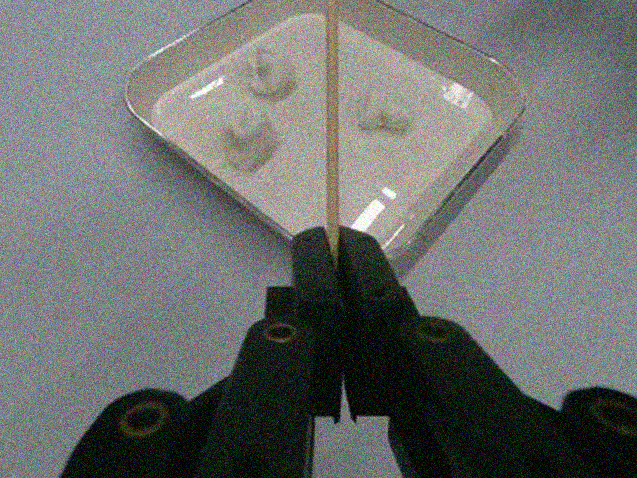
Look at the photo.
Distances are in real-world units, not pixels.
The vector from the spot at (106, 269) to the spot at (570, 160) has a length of 218 mm.
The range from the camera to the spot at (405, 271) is 176 mm.
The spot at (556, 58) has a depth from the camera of 263 mm.
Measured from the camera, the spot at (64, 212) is 173 mm away.
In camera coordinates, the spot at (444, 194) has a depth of 193 mm.
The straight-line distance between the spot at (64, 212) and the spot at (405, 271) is 143 mm.
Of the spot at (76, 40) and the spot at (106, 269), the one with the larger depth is the spot at (76, 40).
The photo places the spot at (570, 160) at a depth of 219 mm.
